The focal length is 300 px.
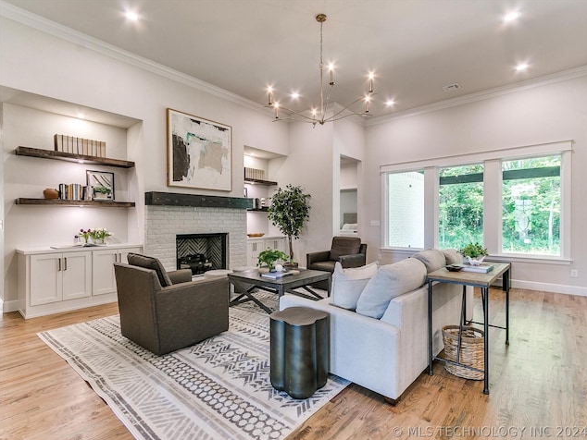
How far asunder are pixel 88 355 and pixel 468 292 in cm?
384

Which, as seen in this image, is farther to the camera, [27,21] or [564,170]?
[564,170]

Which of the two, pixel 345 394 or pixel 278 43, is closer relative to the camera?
pixel 345 394

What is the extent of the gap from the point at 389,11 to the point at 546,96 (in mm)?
3517

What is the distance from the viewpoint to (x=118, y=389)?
2146mm

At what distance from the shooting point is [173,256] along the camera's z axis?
4.88m

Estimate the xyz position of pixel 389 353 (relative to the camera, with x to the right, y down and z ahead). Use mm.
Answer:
(615, 859, 1916)

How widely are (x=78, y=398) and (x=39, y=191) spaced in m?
3.33

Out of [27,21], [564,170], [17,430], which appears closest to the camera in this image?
[17,430]

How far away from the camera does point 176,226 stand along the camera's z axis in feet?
16.2

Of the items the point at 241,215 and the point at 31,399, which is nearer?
the point at 31,399

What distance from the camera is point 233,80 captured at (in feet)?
16.9

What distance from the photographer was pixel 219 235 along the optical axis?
5.77 meters

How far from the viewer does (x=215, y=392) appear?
2103mm

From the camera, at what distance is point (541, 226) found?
507cm

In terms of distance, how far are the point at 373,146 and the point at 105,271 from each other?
5825mm

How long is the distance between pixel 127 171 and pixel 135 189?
0.43 meters

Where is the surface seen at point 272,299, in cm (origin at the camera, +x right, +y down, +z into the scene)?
(-31, 119, 443)

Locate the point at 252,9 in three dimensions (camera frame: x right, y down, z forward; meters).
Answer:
(-0.47, -2.38, 3.37)

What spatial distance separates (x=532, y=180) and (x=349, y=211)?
12.5 feet

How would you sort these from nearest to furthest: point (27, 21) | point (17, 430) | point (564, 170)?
1. point (17, 430)
2. point (27, 21)
3. point (564, 170)

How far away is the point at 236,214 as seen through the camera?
591cm

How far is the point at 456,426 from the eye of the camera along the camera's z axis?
176cm
